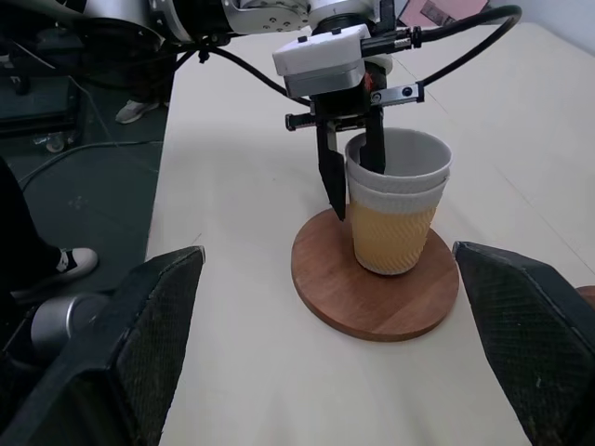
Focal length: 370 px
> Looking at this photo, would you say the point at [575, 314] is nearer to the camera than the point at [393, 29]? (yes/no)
yes
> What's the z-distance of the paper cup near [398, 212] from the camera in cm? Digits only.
24.0
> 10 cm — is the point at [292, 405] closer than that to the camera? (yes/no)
no
